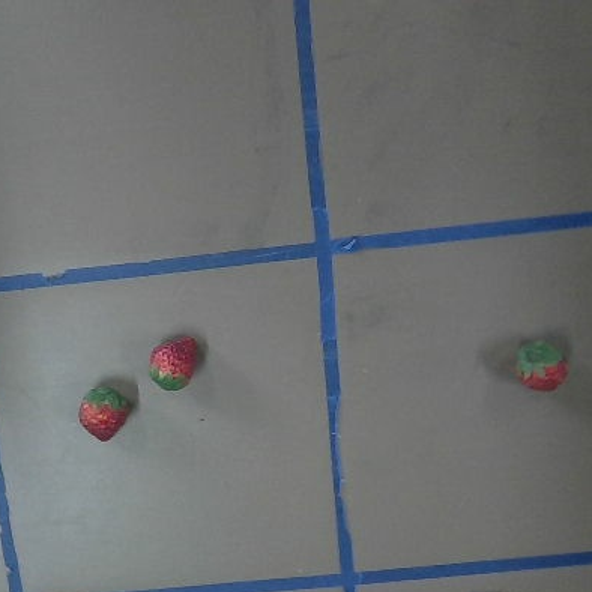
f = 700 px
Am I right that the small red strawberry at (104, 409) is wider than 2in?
No
